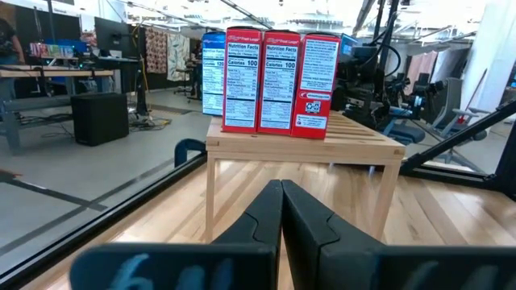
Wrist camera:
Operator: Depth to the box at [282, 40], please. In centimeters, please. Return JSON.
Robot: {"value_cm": 29.2}
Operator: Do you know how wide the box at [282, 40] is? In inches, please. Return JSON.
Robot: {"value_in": 1.6}
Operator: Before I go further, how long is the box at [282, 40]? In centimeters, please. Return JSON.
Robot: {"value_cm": 11.8}
